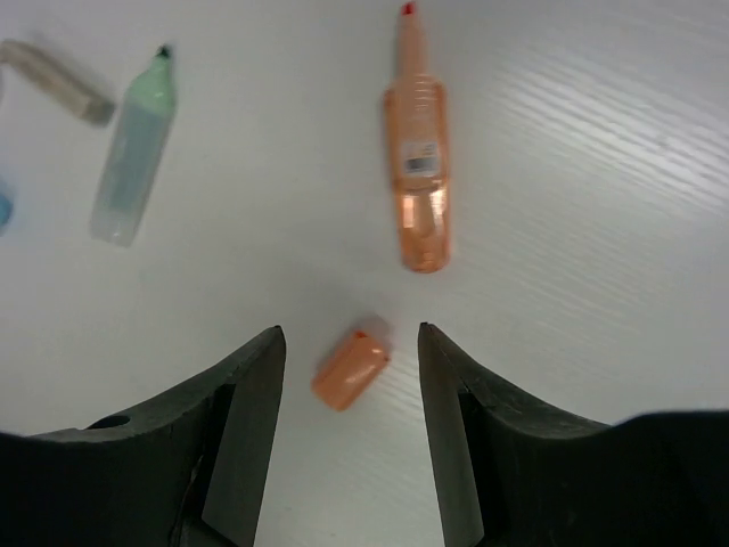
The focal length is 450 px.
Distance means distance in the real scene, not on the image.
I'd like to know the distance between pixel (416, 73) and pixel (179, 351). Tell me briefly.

Around 188mm.

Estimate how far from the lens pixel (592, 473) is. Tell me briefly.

That's 41mm.

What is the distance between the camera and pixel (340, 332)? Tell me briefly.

230mm, roughly.

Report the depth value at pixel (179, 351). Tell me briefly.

Somewhere near 249mm.

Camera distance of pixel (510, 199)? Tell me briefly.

It's roughly 204mm from the lens.

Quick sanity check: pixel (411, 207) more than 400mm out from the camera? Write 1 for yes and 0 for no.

0

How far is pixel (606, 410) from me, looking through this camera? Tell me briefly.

Roughly 213mm.

